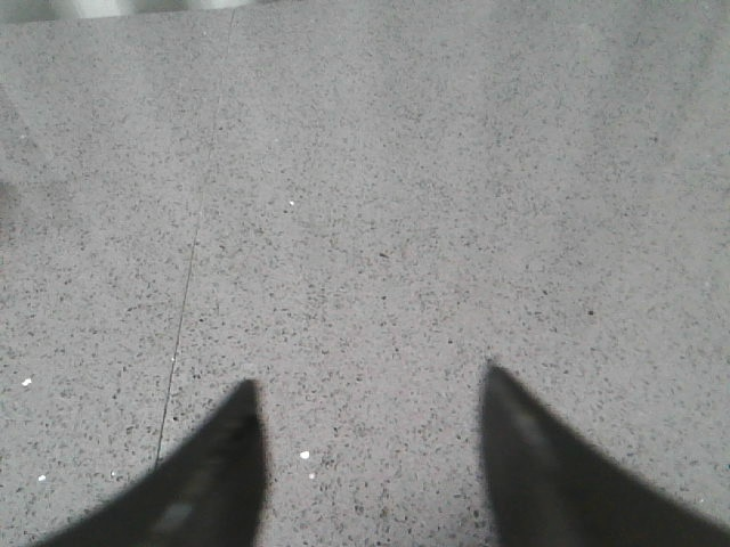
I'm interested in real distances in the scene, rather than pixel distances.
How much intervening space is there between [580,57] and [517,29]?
0.236 ft

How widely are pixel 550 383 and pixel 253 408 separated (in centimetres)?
22.1

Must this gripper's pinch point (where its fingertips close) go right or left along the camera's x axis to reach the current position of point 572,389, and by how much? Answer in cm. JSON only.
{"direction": "right", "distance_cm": 10.8}

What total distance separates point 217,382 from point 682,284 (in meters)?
0.277

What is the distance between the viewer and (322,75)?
1.658 ft

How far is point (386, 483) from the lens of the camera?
26.9cm

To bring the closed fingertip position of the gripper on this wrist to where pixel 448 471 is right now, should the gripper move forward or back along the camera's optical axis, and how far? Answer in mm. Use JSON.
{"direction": "forward", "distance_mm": 155}

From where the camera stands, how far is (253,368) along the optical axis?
0.312m

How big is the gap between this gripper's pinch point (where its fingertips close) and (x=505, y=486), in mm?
29

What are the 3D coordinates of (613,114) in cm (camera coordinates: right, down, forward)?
(20.0, -11.6, 45.0)

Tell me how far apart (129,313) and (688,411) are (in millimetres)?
313

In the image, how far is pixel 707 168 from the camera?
405 millimetres

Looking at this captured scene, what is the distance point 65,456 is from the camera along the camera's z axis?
0.284m

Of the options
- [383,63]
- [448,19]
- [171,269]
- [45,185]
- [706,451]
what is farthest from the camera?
[448,19]

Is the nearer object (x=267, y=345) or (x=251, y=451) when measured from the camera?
(x=251, y=451)

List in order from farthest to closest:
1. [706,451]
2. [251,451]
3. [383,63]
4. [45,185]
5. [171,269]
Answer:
[383,63] → [45,185] → [171,269] → [706,451] → [251,451]

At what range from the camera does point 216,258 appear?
367 mm

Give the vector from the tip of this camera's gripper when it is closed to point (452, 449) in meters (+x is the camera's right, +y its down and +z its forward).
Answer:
(0.042, 0.062, 0.162)

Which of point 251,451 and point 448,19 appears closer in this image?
point 251,451

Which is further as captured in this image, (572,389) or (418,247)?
(418,247)

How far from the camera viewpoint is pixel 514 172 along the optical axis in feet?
1.346

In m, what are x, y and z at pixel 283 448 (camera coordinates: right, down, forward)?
(-0.039, 0.094, 0.282)

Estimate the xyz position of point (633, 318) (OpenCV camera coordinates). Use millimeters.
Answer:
(156, 33, 324)

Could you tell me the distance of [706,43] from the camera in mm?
513

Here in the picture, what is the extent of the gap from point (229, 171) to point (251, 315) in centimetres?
13.7

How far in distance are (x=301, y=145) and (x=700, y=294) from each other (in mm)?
291

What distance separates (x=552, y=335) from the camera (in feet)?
1.046
